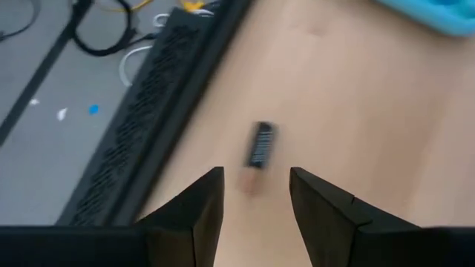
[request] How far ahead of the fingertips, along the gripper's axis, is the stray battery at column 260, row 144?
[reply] approx. 4.3 centimetres
